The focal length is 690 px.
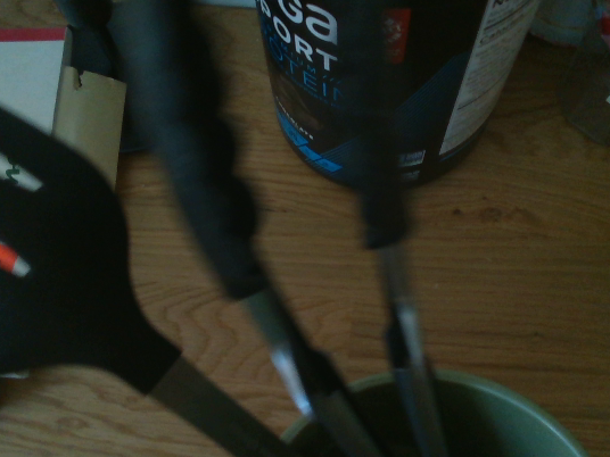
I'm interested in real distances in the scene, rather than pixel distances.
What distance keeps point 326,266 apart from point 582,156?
0.543 feet

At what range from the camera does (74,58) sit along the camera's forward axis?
0.421m

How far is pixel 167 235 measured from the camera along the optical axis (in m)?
0.404

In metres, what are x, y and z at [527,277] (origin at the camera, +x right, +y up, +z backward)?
(0.125, -0.028, -0.391)

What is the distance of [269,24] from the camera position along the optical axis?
0.945 feet

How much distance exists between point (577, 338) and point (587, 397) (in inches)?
1.23

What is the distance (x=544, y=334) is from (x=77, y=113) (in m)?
0.292

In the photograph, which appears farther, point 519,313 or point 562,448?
point 519,313

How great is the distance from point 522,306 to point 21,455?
0.284 meters

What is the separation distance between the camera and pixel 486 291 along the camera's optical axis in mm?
389

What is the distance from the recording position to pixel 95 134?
0.405 metres

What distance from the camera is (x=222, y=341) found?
384 mm

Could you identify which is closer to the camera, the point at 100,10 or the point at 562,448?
the point at 562,448

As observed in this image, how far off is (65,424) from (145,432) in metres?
0.044

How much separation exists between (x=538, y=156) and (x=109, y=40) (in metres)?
0.261

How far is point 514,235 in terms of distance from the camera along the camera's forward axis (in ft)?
1.308

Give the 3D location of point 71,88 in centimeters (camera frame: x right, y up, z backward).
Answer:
(-13.6, 8.2, -40.4)

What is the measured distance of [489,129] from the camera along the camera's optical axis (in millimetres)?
420

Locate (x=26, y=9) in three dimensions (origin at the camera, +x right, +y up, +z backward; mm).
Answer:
(-185, 145, -461)

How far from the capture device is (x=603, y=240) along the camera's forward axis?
1.299 feet
